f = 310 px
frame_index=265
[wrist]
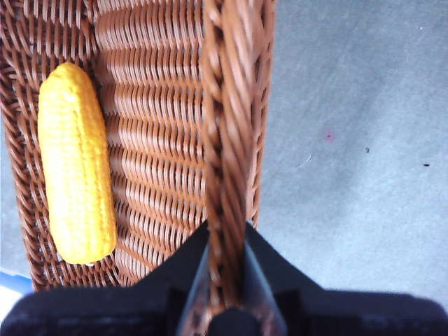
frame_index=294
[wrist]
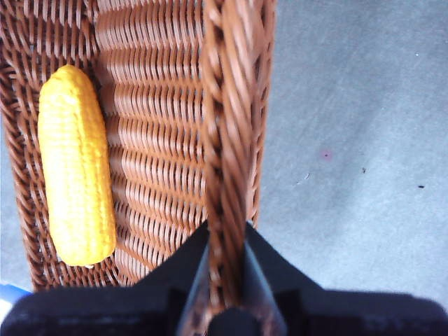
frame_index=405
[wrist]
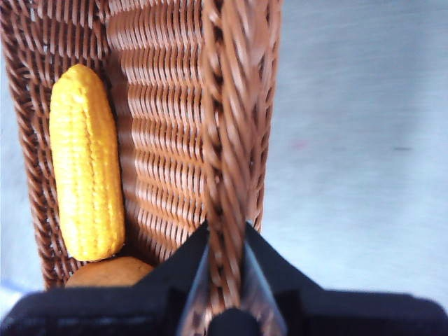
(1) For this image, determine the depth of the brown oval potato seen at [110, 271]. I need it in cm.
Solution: 21.5
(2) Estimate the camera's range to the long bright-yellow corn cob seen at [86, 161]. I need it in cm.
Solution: 21.1
